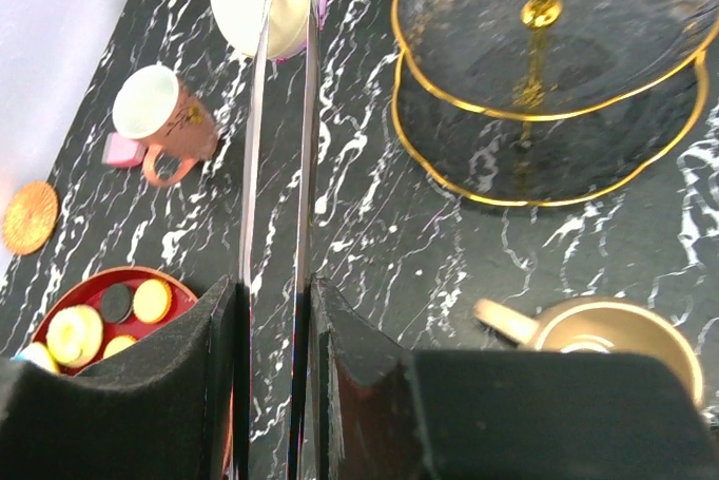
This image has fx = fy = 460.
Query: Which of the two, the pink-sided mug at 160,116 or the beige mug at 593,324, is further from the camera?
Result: the pink-sided mug
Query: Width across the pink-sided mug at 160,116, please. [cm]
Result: 7.5 cm
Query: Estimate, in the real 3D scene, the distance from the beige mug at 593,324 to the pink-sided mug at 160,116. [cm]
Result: 40.8 cm
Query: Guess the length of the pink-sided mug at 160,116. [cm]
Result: 11.5 cm
